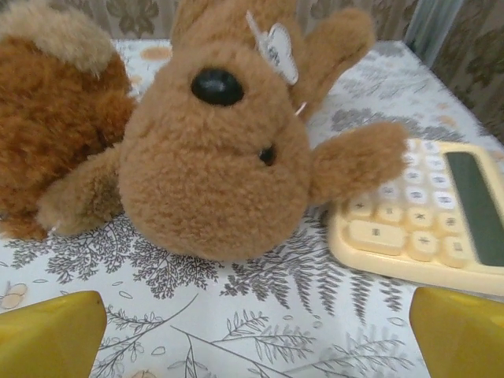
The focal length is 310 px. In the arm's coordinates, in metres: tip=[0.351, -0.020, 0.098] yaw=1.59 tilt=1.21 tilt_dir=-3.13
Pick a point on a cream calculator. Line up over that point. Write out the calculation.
Cream calculator: pixel (429, 213)
Where the gripper would land: (251, 375)
Gap right in the picture ~ 0.118 m
Gap up in the picture ~ 0.090 m
Picture right, in the arm's axes = (cos(yaw), sin(yaw)) = (cos(1.59), sin(1.59)) = (-0.019, 1.000)
Picture up, in the arm's axes = (-sin(yaw), cos(yaw)) = (-1.000, -0.019)
Move = gap right * picture right + gap up * picture up = 0.118 * (-0.019, 1.000) + 0.090 * (-1.000, -0.019) = (-0.092, 0.116) m
Target = tip + move = (0.351, -0.020) + (-0.092, 0.116) = (0.259, 0.096) m
Distance to move = sqrt((-0.092)**2 + 0.116**2) = 0.148 m
Lined up already (within 0.02 m)? 0.148 >= 0.02, so no
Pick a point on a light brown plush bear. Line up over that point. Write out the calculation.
Light brown plush bear: pixel (220, 150)
Where the gripper would land: (251, 375)
Gap right in the picture ~ -0.016 m
Gap up in the picture ~ 0.066 m
Picture right, in the arm's axes = (cos(yaw), sin(yaw)) = (cos(1.59), sin(1.59)) = (-0.019, 1.000)
Picture up, in the arm's axes = (-sin(yaw), cos(yaw)) = (-1.000, -0.019)
Move = gap right * picture right + gap up * picture up = -0.016 * (-0.019, 1.000) + 0.066 * (-1.000, -0.019) = (-0.066, -0.017) m
Target = tip + move = (0.351, -0.020) + (-0.066, -0.017) = (0.285, -0.037) m
Distance to move = sqrt((-0.066)**2 + (-0.017)**2) = 0.068 m
Lined up already (within 0.02 m)? 0.068 >= 0.02, so no
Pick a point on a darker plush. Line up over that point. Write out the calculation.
Darker plush: pixel (55, 118)
Where the gripper would land: (251, 375)
Gap right in the picture ~ -0.114 m
Gap up in the picture ~ 0.111 m
Picture right, in the arm's axes = (cos(yaw), sin(yaw)) = (cos(1.59), sin(1.59)) = (-0.019, 1.000)
Picture up, in the arm's axes = (-sin(yaw), cos(yaw)) = (-1.000, -0.019)
Move = gap right * picture right + gap up * picture up = -0.114 * (-0.019, 1.000) + 0.111 * (-1.000, -0.019) = (-0.109, -0.116) m
Target = tip + move = (0.351, -0.020) + (-0.109, -0.116) = (0.242, -0.136) m
Distance to move = sqrt((-0.109)**2 + (-0.116)**2) = 0.159 m
Lined up already (within 0.02 m)? 0.159 >= 0.02, so no
